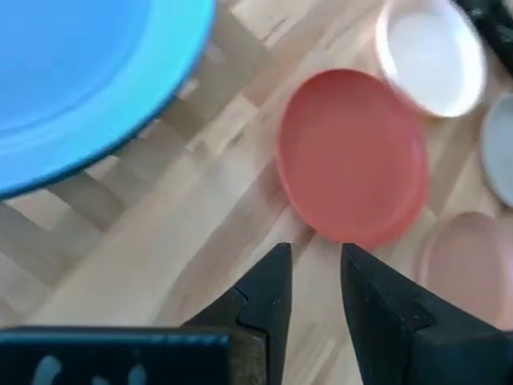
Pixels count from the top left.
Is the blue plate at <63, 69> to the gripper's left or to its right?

left

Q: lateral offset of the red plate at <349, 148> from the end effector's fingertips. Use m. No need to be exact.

0.06 m to the right

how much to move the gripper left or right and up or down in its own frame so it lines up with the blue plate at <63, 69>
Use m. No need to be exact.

0.10 m to the left and 0.06 m up

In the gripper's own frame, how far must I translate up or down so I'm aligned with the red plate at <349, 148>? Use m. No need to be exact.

0.03 m down

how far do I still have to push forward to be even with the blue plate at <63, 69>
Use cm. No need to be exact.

5 cm

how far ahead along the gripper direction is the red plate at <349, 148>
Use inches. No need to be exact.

12 in

